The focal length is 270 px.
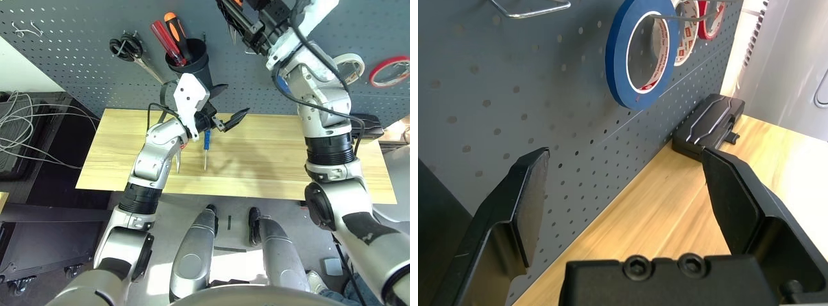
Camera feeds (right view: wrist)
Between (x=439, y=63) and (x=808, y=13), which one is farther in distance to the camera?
(x=808, y=13)

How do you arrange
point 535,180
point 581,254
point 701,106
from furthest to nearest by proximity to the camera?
point 701,106, point 581,254, point 535,180

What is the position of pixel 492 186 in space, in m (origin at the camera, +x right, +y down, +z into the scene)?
(-0.098, 0.025, 0.200)

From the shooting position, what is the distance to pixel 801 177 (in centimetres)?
44.1

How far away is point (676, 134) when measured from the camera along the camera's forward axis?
469mm

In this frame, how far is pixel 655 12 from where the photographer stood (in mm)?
250

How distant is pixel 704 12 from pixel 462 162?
1.109 feet

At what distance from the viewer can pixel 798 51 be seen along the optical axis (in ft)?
2.385

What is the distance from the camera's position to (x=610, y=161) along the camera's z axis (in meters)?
0.341

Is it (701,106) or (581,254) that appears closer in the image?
(581,254)

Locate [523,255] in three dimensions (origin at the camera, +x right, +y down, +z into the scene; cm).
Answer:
(-3.3, 3.4, 8.9)

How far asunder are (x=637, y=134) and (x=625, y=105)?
110 mm

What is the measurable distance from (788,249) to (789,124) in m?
0.893

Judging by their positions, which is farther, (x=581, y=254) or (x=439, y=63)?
(x=581, y=254)

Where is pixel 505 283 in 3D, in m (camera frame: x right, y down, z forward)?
(-0.037, 0.042, 0.085)

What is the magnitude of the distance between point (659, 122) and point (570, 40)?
244 millimetres

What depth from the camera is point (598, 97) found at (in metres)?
0.267

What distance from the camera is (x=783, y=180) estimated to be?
1.429 ft

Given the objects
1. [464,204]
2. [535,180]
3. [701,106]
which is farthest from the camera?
[701,106]

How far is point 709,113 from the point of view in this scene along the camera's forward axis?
515 mm

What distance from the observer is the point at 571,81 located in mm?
225

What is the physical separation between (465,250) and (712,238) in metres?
0.339

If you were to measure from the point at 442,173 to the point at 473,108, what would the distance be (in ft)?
0.144
